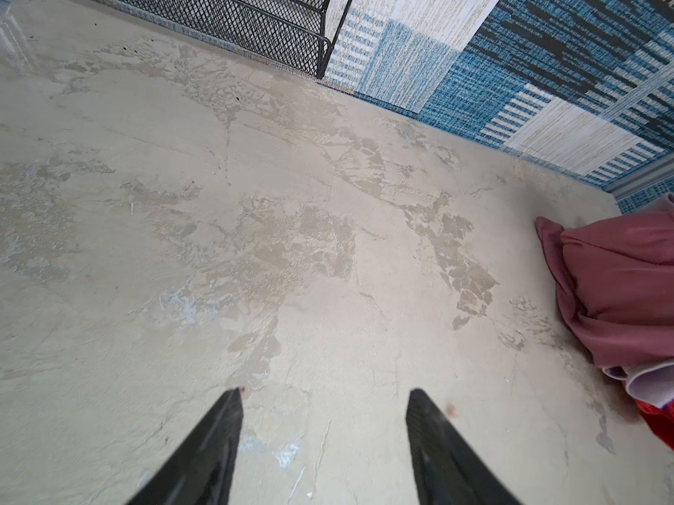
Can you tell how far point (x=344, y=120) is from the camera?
It's 435 millimeters away.
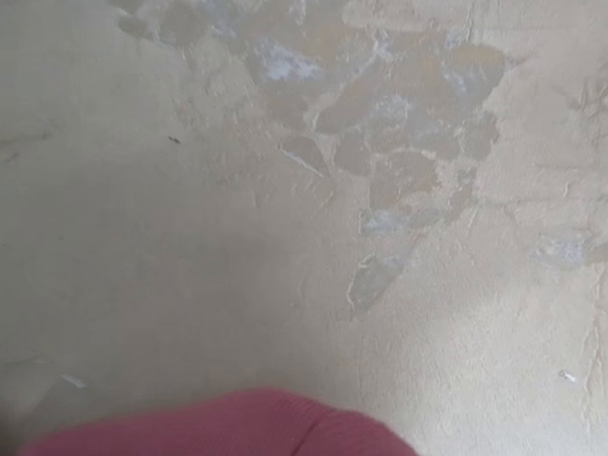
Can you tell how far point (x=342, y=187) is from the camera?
It's 194 millimeters away.
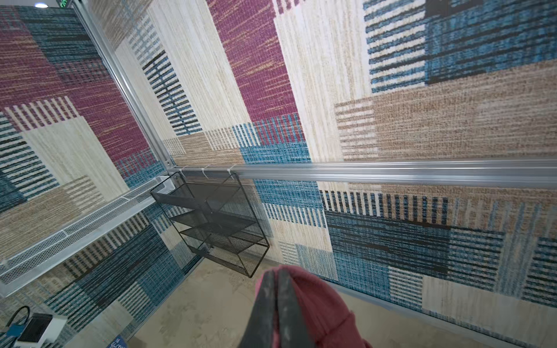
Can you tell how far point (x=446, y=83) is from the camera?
It's 271 millimeters away.
